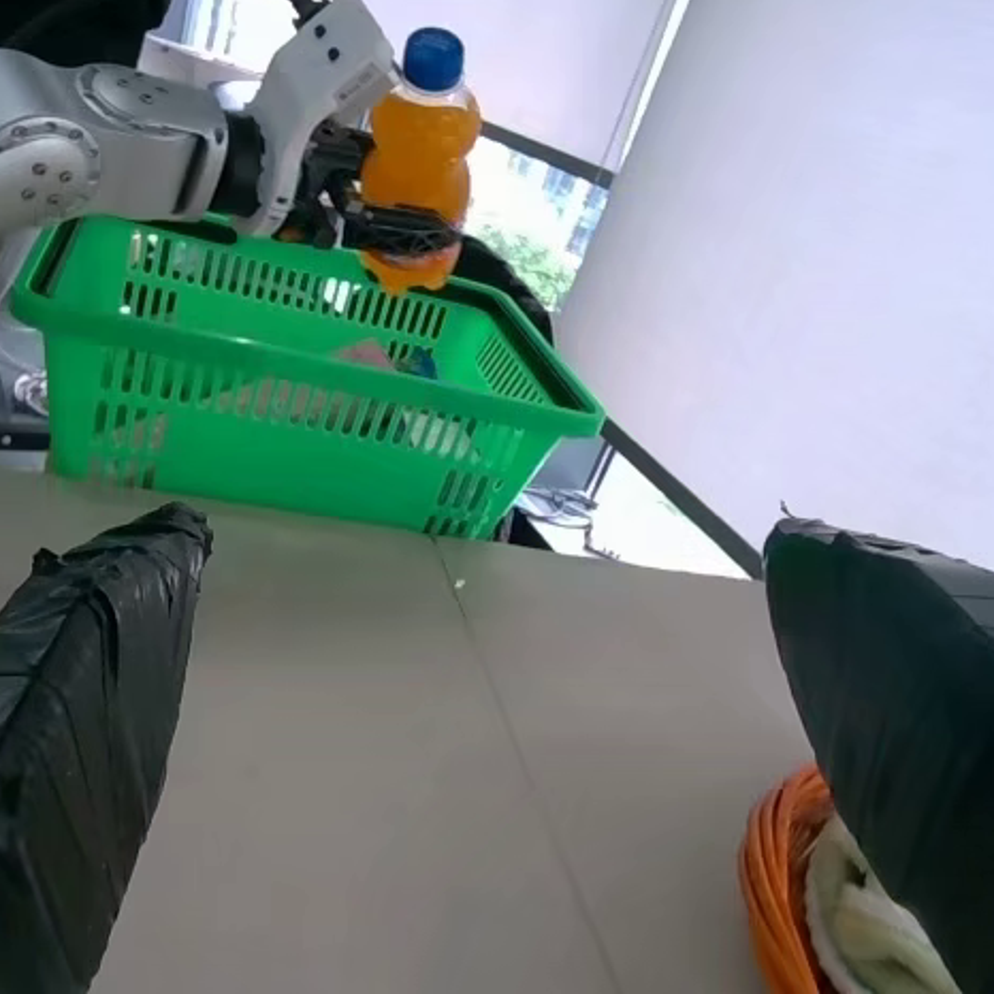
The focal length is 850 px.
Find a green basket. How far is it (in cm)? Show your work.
Pixel: (201, 376)
Edges: (46, 335), (600, 422)
Apparent size = sqrt((600 - 46)**2 + (422 - 335)**2) = 561 px
Physical size ~ 35.2 cm
Depth = focal length * physical size / apparent size = 850 * 35.2 / 561 = 53.3 cm
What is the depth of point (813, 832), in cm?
36.6
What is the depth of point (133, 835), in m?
0.079
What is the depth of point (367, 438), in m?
0.546
